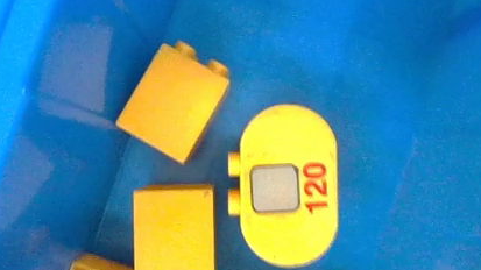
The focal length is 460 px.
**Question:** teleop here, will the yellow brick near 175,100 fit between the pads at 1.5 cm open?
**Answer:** No.

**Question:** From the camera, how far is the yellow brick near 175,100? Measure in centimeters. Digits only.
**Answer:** 18.2

